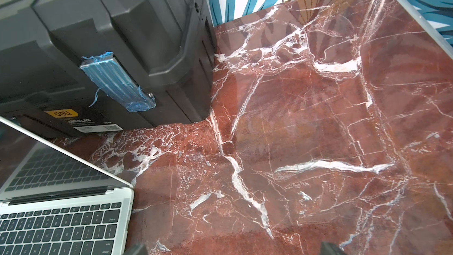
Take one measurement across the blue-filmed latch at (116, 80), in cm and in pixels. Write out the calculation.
Real span ≈ 6.8 cm
Opposite edges: (108, 51), (124, 107)
Apparent span = √((124 - 108)² + (107 - 51)²) = 58 px
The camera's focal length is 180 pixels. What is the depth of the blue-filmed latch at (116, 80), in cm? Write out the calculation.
Depth = focal length · real span / apparent span = 180 · 6.8 / 58 = 21.1 cm
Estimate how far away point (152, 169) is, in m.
0.28
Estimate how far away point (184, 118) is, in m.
0.28
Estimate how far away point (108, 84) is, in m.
0.21
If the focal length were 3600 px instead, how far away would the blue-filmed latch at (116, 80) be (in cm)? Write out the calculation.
Depth = focal length · real span / apparent span = 3600 · 6.8 / 58 = 422.1 cm
